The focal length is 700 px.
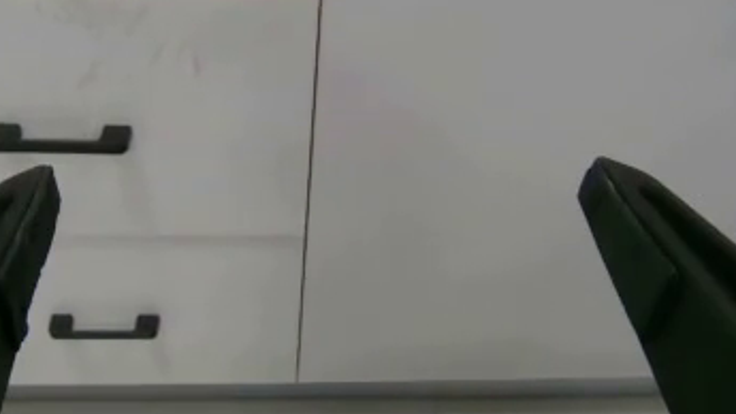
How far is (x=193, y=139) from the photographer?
519 millimetres

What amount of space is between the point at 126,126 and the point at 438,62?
232 mm

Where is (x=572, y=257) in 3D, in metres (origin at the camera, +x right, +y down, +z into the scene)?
(0.182, 0.046, 0.658)

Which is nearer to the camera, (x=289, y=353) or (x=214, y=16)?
(x=214, y=16)

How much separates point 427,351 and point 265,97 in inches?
13.45

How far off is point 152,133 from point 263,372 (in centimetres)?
30.7

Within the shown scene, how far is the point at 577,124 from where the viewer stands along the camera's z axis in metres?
0.562

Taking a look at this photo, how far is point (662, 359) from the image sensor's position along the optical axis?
0.372ft

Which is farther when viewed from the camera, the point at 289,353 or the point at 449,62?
the point at 289,353

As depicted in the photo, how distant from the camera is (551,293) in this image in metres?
0.688

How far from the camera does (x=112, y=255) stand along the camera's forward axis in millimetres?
581

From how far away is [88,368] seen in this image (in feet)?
2.194

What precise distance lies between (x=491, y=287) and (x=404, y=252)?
10.0 cm

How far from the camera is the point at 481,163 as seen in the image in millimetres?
574

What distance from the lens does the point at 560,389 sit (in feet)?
2.857

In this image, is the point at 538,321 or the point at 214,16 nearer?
the point at 214,16

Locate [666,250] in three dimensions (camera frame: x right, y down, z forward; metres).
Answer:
(0.045, 0.007, 0.114)

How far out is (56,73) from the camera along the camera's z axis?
18.51 inches

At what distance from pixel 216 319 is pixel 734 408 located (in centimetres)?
59.2

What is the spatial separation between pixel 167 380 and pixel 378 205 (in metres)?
0.300

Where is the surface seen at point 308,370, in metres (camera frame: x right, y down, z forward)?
(-0.064, 0.170, 0.718)
